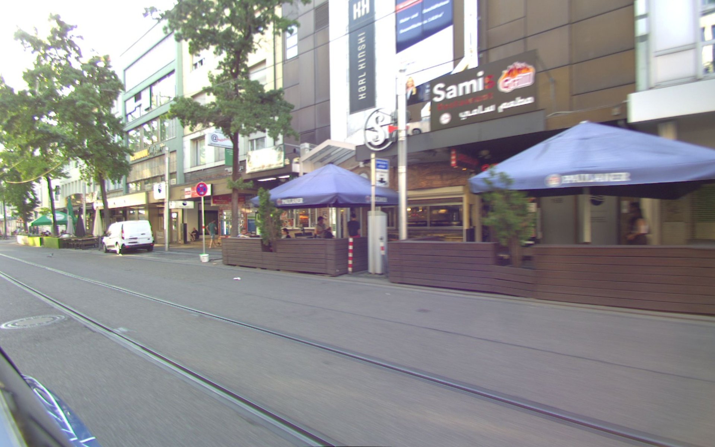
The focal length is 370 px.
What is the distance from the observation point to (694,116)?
819 centimetres

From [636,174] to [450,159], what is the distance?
721 centimetres

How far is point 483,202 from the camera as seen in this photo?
13.7 metres

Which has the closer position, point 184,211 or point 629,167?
point 629,167

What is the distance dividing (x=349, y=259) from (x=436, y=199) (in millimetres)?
5139

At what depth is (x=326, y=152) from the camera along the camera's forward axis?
50.8 feet

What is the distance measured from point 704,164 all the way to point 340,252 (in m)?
7.48

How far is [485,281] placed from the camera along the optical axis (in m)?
7.44

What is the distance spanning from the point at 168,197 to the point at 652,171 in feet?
73.0

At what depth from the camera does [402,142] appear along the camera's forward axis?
36.0 feet

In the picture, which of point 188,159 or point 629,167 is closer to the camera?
point 629,167

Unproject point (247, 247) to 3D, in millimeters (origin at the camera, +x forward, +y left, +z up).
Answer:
(13042, 3675, -863)

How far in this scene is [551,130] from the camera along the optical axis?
945cm

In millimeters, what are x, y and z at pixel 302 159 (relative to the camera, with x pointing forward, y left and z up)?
(15543, 2061, 2546)

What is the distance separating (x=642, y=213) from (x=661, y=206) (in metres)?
1.36

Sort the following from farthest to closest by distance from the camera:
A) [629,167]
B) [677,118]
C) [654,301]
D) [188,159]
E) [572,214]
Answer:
[188,159], [572,214], [677,118], [629,167], [654,301]

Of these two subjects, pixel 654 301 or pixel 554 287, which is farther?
pixel 554 287

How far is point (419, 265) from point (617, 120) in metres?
5.59

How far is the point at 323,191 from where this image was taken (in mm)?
10715

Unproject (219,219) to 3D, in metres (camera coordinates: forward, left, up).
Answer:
(23.91, 8.49, 0.14)

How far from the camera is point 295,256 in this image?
1110 cm

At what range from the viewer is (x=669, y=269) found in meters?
5.55

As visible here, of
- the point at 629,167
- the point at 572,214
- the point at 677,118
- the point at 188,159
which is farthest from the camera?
the point at 188,159
